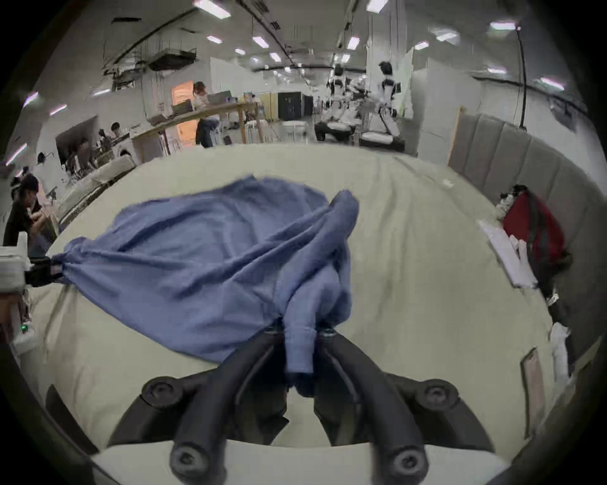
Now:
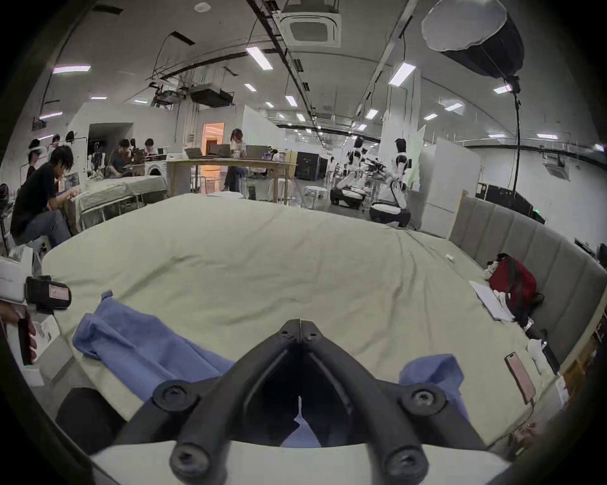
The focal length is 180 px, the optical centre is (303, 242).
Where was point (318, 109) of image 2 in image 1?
[294, 46]
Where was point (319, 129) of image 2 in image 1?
[299, 66]
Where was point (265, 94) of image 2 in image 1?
[232, 43]
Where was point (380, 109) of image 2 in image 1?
[362, 37]
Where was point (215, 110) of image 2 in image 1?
[179, 71]
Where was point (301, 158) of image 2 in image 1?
[283, 98]
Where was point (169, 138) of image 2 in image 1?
[139, 114]
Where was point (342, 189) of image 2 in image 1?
[327, 122]
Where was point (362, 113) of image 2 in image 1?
[343, 44]
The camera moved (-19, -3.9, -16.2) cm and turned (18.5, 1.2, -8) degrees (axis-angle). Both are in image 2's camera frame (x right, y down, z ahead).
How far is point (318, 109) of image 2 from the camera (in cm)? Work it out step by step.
In image 1: (294, 46)
Lens distortion: too large to triangulate
Depth by eye: about 670.5 cm
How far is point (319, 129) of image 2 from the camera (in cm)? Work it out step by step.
In image 1: (299, 66)
Lens distortion: too large to triangulate
Depth by eye: about 695.1 cm
